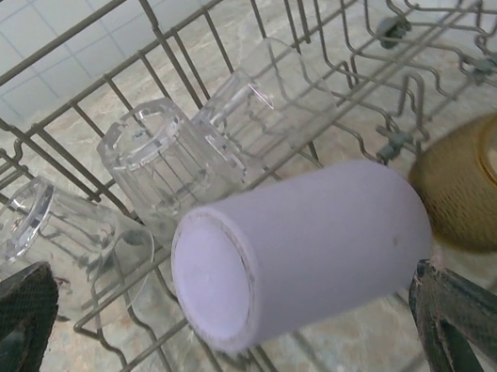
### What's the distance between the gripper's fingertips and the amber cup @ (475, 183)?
5.7 inches

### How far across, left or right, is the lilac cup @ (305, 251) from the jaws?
1.2 inches to the right

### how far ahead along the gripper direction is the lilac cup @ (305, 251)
1.9 inches

